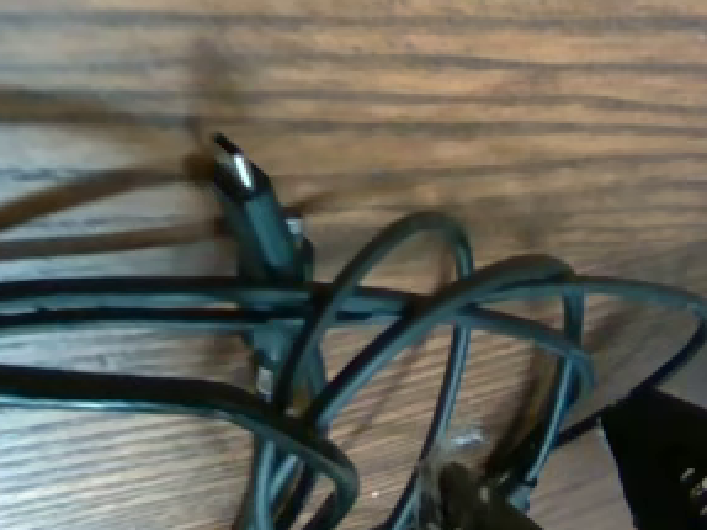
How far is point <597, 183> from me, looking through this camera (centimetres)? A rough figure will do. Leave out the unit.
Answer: 18
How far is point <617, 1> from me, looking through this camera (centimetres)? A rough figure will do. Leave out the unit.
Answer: 15
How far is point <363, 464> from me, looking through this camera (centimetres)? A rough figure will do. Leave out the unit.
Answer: 20
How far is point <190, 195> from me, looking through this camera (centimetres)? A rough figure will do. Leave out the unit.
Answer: 13
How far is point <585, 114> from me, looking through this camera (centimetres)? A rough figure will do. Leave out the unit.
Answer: 17
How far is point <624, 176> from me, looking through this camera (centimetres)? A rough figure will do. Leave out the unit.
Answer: 18
